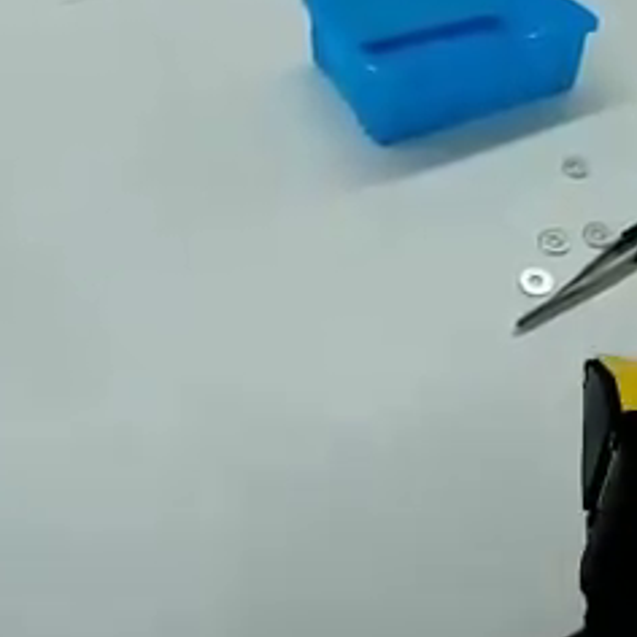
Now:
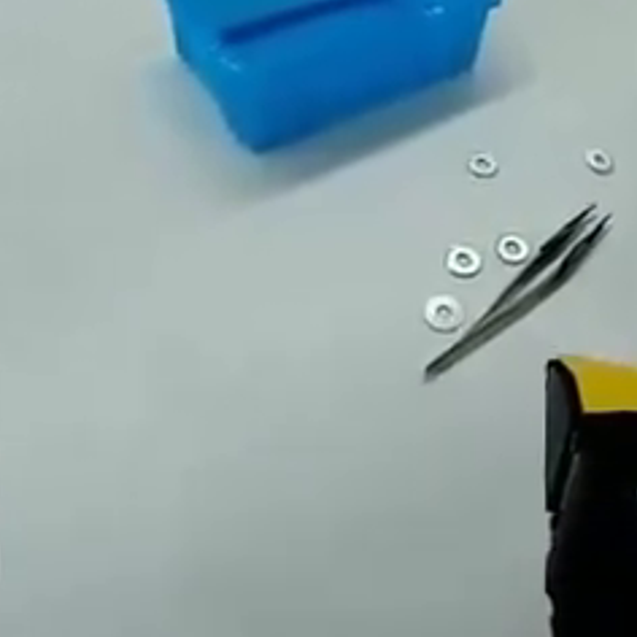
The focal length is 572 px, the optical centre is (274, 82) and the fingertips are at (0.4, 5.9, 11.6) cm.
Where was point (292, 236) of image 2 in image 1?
[409, 214]
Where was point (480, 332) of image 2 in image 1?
[565, 299]
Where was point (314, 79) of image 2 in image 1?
[435, 82]
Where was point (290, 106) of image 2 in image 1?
[412, 109]
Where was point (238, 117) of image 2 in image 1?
[367, 116]
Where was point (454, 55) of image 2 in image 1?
[557, 73]
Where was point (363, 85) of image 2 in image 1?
[476, 92]
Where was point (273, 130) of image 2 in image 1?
[397, 129]
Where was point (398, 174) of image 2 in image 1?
[502, 170]
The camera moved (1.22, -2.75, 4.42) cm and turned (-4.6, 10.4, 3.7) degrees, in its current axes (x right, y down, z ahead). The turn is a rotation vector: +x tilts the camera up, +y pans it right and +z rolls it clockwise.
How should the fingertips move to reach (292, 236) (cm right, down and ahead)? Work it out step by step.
Same point in image 1: (409, 214)
Lens distortion: small
Corrected for the turn = (409, 214) rotated by (4.6, -10.4, -3.7) degrees = (308, 158)
Shift in y = 158 − 236 = -78 px
Pixels from centre = 158 − 82 = 76 px
Depth = (focal length × move down − pixels from centre × move ahead) ÷ shift = (572 × (-2.75) − 76 × 4.42) ÷ (-78) = (-1573 − 335.92) ÷ (-78) = -1908.92 ÷ (-78) = 24.5 cm
Right of the camera ≈ 0.8 cm
Down from the camera ≈ 6.8 cm
From the fingertips = (right, down, depth) − fingertips = (0.8, 6.8, 24.5) − (0.4, 5.9, 11.6) = (0.4, 0.9, 12.9) cm
Is that point where the fingertips would close? no
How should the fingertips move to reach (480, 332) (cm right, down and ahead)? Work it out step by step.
Same point in image 1: (565, 299)
Lens distortion: large, but it has little effect on this depth
Corrected for the turn = (565, 299) rotated by (4.6, -10.4, -3.7) degrees = (449, 221)
Shift in y = 221 − 332 = -111 px
Pixels from centre = 221 − 82 = 139 px
Depth = (focal length × move down − pixels from centre × move ahead) ÷ shift = (572 × (-2.75) − 139 × 4.42) ÷ (-111) = (-1573 − 614.38) ÷ (-111) = -2187.38 ÷ (-111) = 19.7 cm
Right of the camera ≈ 8.0 cm
Down from the camera ≈ 9.7 cm
From the fingertips = (right, down, depth) − fingertips = (8.0, 9.7, 19.7) − (0.4, 5.9, 11.6) = (7.6, 3.8, 8.1) cm
Is that point where the fingertips would close? no
